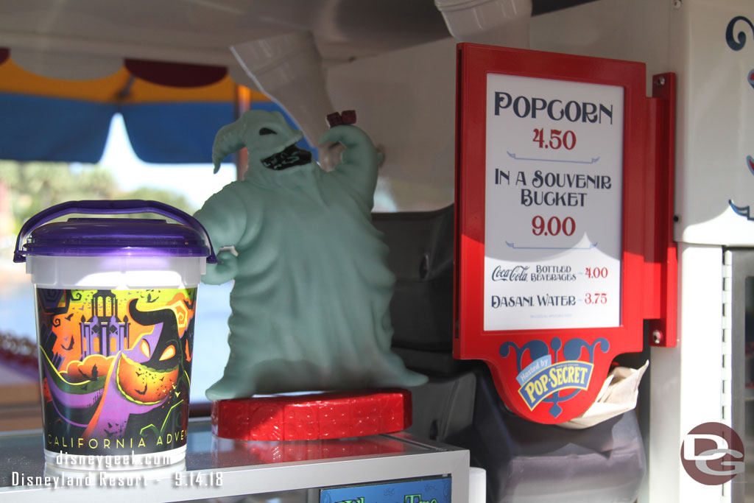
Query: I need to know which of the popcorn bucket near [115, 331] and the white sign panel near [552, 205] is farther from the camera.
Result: the white sign panel
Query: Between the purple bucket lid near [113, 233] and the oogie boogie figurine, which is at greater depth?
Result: the oogie boogie figurine
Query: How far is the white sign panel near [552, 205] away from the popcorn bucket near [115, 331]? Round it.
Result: 0.6 meters
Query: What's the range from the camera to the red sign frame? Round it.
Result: 1.4 meters
